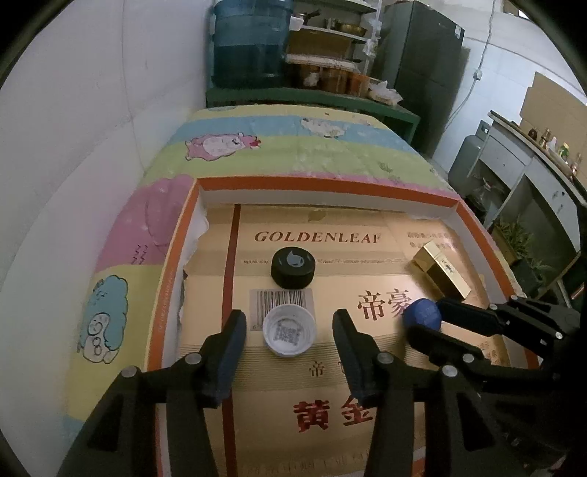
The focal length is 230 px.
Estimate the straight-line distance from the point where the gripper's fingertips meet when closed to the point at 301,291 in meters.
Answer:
0.02

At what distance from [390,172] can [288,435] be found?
33.8cm

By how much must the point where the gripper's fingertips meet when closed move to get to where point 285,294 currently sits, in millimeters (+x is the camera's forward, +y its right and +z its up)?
(17, -3, 10)

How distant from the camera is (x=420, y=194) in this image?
214 millimetres

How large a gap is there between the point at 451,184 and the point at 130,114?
185.3 centimetres

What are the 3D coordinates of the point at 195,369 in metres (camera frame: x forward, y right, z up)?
(0.070, -0.035, -0.042)

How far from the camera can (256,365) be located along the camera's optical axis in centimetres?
11.9

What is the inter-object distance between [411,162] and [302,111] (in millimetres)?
283

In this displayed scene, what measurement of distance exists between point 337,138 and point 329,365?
14.26 inches

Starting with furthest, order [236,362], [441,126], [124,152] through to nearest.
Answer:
1. [441,126]
2. [124,152]
3. [236,362]

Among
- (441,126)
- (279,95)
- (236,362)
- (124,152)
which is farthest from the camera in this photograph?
(441,126)

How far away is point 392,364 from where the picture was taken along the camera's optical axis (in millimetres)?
72

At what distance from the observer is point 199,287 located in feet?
0.47

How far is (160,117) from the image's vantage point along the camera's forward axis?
0.920 ft

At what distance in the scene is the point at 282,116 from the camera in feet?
1.36

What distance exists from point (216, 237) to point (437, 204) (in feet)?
0.81

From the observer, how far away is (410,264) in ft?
0.59

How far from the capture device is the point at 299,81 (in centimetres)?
63.3

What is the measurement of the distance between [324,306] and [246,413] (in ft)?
0.28

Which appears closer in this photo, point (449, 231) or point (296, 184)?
point (296, 184)

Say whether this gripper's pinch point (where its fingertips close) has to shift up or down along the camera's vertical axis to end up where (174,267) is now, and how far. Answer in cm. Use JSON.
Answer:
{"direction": "up", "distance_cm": 2.7}

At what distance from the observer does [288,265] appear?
0.15m

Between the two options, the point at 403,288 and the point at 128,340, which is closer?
the point at 128,340

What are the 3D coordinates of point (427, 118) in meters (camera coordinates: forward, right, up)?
(1.477, 1.243, 1.246)

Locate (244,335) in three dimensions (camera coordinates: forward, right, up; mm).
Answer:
(117, -25, -44)

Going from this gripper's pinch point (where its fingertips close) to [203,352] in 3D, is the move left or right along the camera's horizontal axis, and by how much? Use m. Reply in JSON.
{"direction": "left", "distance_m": 0.036}

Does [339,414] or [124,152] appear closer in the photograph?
[339,414]
